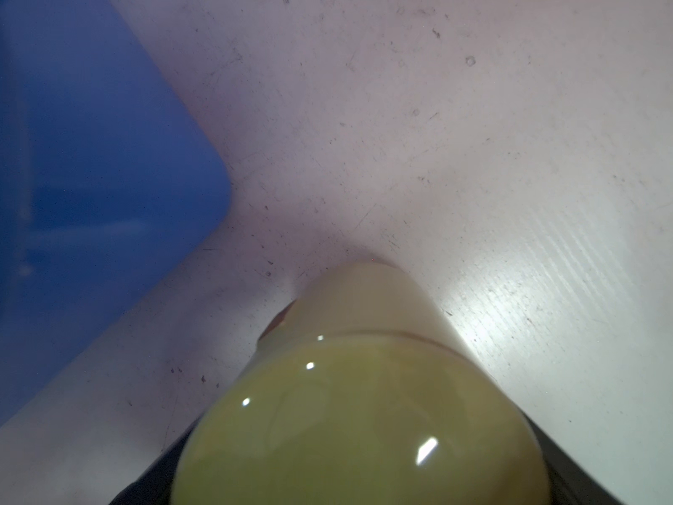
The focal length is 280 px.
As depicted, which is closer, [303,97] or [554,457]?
[554,457]

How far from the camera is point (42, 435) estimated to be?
20.7cm

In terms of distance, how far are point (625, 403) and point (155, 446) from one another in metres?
0.275

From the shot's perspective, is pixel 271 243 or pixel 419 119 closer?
pixel 419 119

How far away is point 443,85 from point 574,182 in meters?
0.079

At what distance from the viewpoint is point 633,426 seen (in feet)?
0.448

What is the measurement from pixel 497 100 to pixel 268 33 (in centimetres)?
12.0

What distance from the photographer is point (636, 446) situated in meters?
0.137

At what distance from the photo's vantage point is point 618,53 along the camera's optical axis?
0.119 m

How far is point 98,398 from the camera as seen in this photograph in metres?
0.196

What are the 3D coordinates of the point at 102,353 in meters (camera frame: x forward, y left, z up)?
(0.191, 0.145, -0.059)

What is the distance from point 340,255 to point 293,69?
0.094 metres

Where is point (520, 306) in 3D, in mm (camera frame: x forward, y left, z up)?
(140, -97, -27)

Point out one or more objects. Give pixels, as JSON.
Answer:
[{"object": "tea canister", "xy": [363, 394]}]

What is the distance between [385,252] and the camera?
150mm

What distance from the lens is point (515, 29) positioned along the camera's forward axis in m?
0.126

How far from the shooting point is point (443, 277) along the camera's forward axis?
146 millimetres

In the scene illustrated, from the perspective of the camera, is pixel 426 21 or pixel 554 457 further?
pixel 426 21
